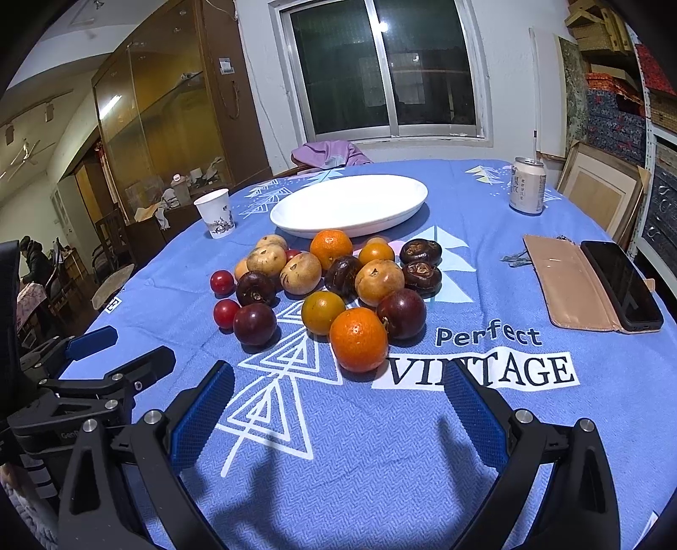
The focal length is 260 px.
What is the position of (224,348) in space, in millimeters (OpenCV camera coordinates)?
(-111, 57, 229)

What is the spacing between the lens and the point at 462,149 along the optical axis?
121.4 centimetres

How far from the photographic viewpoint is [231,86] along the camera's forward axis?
39.73 inches

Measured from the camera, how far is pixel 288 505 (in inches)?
4.36

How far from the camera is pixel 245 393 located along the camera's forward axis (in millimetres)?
179

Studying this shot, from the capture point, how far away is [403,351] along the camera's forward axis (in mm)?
196

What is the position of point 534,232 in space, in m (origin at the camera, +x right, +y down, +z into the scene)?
(0.285, -0.082, 0.298)

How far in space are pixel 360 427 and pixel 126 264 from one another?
2.148 m

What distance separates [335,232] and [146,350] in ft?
0.864

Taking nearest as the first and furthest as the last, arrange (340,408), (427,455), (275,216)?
(427,455), (340,408), (275,216)

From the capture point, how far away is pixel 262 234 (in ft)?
1.419

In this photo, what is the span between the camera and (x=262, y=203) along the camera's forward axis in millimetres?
597

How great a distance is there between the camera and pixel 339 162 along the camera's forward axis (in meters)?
1.149

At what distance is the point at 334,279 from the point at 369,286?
3.5cm

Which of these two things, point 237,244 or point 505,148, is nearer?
point 237,244

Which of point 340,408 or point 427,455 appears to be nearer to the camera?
point 427,455

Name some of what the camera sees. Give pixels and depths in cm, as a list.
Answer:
- white plate (351, 203): 45.3 cm

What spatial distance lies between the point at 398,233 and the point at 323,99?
1.511m
